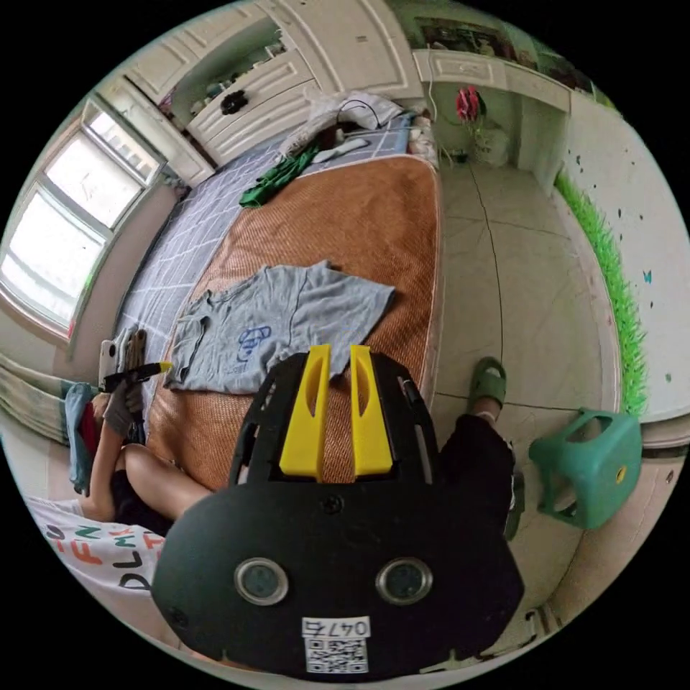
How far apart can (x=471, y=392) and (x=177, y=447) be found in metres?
0.984

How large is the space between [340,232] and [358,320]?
23.9cm

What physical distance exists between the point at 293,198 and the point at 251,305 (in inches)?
16.65

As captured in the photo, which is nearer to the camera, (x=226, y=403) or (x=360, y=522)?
(x=360, y=522)

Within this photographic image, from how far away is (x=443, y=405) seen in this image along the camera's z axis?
2.415ft

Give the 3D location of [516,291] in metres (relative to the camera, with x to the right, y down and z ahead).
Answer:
(0.804, -0.284, 0.739)

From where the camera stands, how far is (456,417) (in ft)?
2.316

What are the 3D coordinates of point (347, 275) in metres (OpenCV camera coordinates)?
(-0.001, -0.131, 0.337)

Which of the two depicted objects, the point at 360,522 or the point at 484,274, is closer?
the point at 360,522

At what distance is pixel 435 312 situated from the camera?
284 millimetres

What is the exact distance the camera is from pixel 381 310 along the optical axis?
29.9cm

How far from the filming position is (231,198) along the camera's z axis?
0.790 m

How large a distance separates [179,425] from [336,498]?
577 mm

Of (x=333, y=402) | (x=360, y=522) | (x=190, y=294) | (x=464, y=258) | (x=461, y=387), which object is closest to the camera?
(x=360, y=522)

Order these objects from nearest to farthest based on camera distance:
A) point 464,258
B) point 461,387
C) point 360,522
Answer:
point 360,522, point 461,387, point 464,258

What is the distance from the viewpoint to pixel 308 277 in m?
0.360

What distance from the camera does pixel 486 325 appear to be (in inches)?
30.04

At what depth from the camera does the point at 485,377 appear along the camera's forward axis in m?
0.663

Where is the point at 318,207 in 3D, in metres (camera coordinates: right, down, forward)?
(-0.083, -0.398, 0.475)

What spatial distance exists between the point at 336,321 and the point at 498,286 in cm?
90.7

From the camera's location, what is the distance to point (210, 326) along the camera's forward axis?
1.488ft

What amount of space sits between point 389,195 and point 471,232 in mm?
823

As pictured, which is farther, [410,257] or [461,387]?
[461,387]
